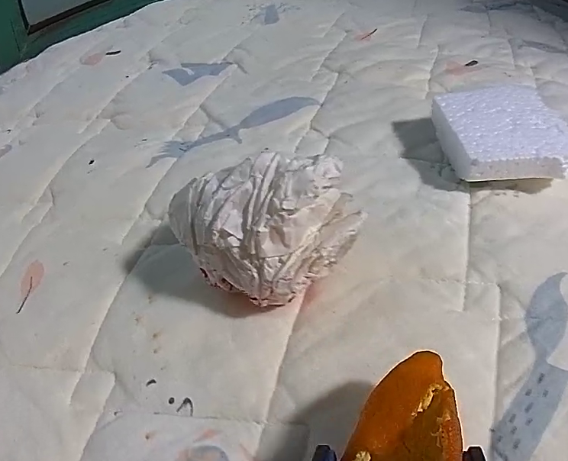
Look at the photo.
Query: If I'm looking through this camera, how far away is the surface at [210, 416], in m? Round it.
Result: about 0.15 metres
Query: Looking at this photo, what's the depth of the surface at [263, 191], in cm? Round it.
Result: about 15 centimetres
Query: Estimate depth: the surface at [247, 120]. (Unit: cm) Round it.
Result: about 27 centimetres
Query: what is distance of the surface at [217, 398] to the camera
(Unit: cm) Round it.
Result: about 15 centimetres
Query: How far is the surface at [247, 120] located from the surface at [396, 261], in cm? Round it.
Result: about 13 centimetres
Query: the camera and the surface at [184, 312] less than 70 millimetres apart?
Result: no
